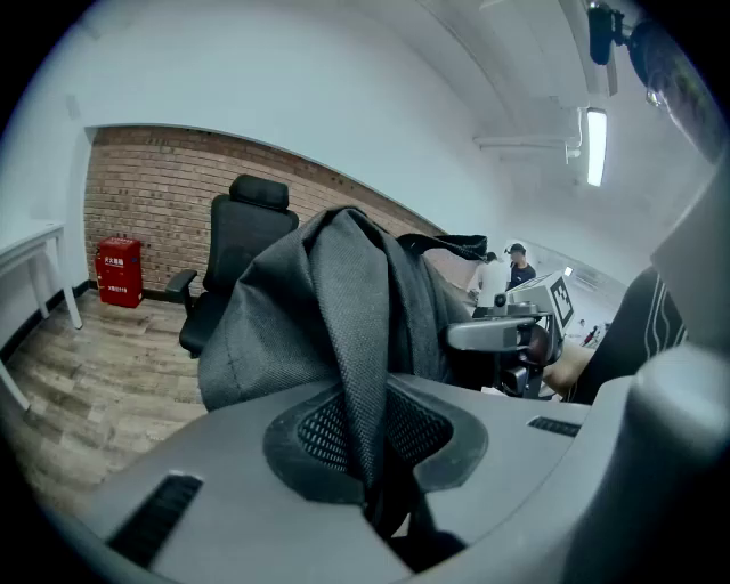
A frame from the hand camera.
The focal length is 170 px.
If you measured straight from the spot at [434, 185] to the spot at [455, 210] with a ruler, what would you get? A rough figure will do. 0.5 m.
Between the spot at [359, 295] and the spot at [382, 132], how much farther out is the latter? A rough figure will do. 1.1 m.
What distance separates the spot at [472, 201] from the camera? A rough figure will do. 2.0 m.
